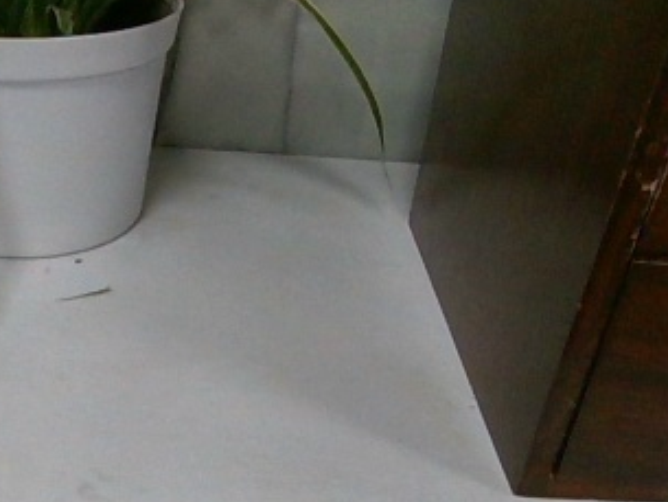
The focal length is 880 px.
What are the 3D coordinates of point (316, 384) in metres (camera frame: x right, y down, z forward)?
(-0.009, 0.065, 0.421)

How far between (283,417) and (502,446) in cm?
9.6

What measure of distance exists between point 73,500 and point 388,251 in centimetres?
28.5

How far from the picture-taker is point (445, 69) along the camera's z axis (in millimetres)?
544

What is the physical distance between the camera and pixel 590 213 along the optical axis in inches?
12.73

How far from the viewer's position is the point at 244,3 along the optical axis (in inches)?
24.03

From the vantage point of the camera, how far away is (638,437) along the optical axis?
13.63 inches

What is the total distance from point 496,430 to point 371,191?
27.2cm

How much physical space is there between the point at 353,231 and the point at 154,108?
14.9cm

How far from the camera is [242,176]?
0.631m

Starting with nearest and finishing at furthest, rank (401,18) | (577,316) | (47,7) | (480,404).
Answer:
(577,316) < (480,404) < (47,7) < (401,18)

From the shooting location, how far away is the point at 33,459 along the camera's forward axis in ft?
1.139

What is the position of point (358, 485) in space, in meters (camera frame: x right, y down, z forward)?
(0.010, 0.097, 0.361)

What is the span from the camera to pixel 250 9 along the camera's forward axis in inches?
24.13

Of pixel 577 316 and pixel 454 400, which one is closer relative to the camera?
pixel 577 316

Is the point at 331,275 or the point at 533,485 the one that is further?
the point at 331,275

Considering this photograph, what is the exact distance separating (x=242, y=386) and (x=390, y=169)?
0.295 meters

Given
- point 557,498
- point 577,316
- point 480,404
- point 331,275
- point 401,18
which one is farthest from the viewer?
point 401,18

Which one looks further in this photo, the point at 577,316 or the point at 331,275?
the point at 331,275

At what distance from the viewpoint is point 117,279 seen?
48.7 cm

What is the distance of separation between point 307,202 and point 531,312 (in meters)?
0.263

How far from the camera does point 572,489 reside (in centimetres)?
36.0

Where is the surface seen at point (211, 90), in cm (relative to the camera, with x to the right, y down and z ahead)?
(-9.0, -11.6, 64.4)
